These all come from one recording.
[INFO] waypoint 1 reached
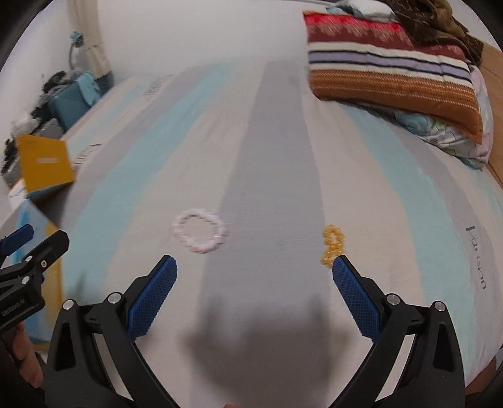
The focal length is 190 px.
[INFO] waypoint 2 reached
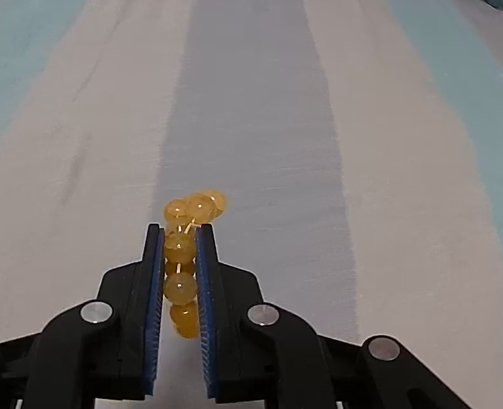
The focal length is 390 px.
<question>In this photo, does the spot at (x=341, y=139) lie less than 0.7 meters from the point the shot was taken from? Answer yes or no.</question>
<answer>Yes</answer>
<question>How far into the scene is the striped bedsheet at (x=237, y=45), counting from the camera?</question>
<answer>0.403 meters</answer>
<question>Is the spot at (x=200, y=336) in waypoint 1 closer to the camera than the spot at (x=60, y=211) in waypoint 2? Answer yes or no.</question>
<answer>Yes</answer>
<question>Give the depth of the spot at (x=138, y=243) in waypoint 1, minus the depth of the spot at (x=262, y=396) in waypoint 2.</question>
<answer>0.167 meters</answer>
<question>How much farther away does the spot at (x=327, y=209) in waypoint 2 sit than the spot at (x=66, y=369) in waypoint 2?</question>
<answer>0.242 meters</answer>
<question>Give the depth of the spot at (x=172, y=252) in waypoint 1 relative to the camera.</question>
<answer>0.232 meters</answer>
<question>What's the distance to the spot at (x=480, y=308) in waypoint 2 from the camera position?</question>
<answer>0.264 meters</answer>
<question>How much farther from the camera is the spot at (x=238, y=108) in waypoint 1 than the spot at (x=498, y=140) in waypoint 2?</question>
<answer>0.153 meters</answer>
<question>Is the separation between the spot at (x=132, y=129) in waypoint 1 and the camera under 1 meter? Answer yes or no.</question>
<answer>Yes</answer>
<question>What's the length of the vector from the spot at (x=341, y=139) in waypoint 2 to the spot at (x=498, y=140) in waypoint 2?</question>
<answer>0.191 meters</answer>
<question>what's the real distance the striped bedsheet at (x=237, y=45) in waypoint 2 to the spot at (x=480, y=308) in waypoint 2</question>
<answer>0.354 meters</answer>
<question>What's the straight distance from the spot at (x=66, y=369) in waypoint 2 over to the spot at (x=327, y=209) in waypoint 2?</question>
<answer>0.259 meters</answer>
